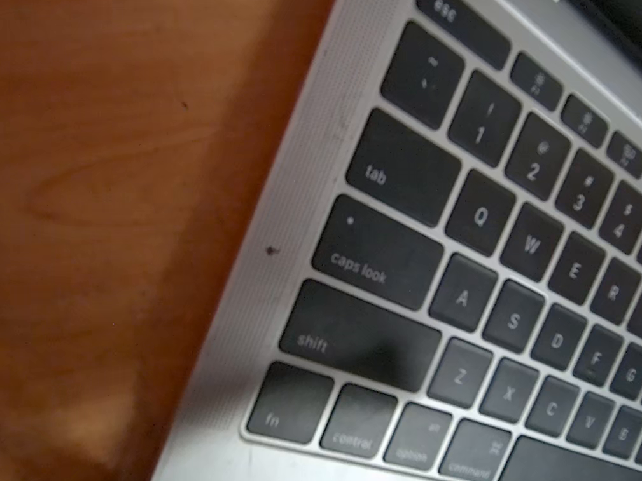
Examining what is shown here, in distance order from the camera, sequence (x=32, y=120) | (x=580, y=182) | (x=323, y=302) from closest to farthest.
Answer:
(x=32, y=120) < (x=323, y=302) < (x=580, y=182)

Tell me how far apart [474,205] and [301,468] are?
0.242 feet

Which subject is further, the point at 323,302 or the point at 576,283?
the point at 576,283

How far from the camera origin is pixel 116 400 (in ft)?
0.285

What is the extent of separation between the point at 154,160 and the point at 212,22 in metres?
0.027

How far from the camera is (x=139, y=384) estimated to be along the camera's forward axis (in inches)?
3.47

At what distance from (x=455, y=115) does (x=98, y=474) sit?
0.108 m

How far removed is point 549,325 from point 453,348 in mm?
33

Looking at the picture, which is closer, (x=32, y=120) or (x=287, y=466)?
(x=32, y=120)

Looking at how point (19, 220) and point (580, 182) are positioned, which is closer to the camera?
point (19, 220)

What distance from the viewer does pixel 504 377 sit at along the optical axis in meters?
0.119

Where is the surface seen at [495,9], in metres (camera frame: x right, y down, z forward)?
(0.040, -0.049, 0.100)

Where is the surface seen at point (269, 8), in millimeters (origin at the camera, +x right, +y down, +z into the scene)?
(-10, -42, 87)

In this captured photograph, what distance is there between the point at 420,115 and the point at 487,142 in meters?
0.020

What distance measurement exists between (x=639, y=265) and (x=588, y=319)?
0.024 m

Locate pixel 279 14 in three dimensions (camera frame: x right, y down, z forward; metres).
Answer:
(-0.008, -0.042, 0.087)

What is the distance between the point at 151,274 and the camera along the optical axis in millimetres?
86

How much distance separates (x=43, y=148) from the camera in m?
0.077

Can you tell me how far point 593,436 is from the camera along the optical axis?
0.137 meters

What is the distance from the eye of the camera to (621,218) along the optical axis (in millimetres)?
125

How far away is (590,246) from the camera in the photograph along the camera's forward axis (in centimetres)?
12.3

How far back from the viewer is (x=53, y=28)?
75 mm

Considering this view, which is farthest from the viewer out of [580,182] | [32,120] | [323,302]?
[580,182]
